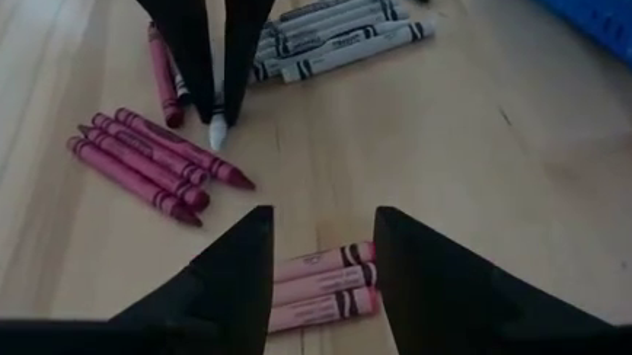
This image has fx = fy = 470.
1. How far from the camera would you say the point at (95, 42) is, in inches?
11.3 inches
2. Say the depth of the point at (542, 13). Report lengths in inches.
9.5 inches
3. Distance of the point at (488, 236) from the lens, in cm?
18.0 centimeters
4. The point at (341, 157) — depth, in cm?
20.9 centimeters
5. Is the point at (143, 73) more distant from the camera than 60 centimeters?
no
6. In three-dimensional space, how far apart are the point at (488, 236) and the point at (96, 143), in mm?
183 millimeters
